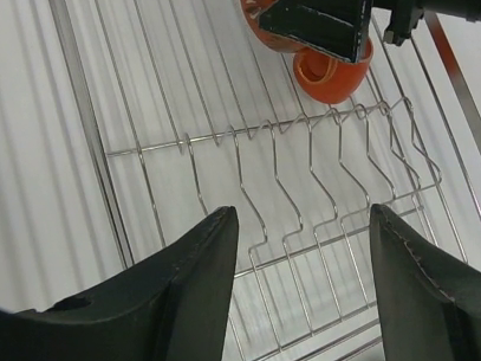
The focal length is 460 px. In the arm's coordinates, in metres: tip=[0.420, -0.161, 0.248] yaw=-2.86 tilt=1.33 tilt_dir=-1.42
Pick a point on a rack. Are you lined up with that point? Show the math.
Rack: pixel (200, 122)
Where the gripper would land if lowered vertically: (156, 298)
Error right in the image ≈ 0.016 m
Error up in the image ≈ 0.143 m
Image right, in the arm's axes = (cos(yaw), sin(yaw)) = (cos(-2.86), sin(-2.86)) = (-0.961, -0.278)
Image up, in the arm's axes = (-sin(yaw), cos(yaw)) = (0.278, -0.961)
Move = error right × image right + error up × image up = 0.016 × (-0.961, -0.278) + 0.143 × (0.278, -0.961) = (0.024, -0.142) m
Goal = tip + move = (0.420, -0.161) + (0.024, -0.142) = (0.444, -0.303) m
Distance to move = √(0.024² + (-0.142)²) = 0.144 m
Lined up (within 0.02 m)? 0.144 ≥ 0.02, so no
